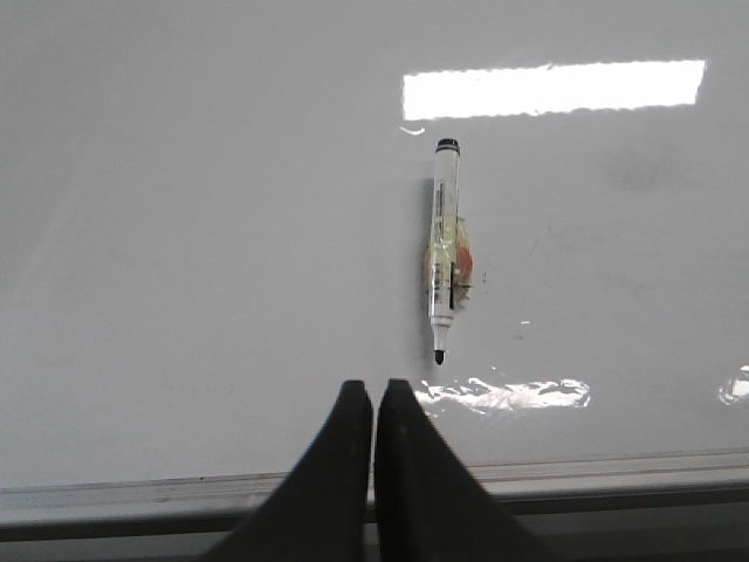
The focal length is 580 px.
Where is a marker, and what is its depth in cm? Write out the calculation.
Position in the image: (442, 240)
Edges: (440, 363), (446, 138)
Size in the image = sqrt((446 - 440)^2 + (363 - 138)^2) = 225 px
Physical size: about 13.6 cm
Distance from the camera = focal length * physical size / size in the image = 580 * 13.6 / 225 = 35.1 cm
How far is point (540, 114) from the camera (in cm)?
39.4
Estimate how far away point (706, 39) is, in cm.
41.6
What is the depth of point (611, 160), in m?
0.385
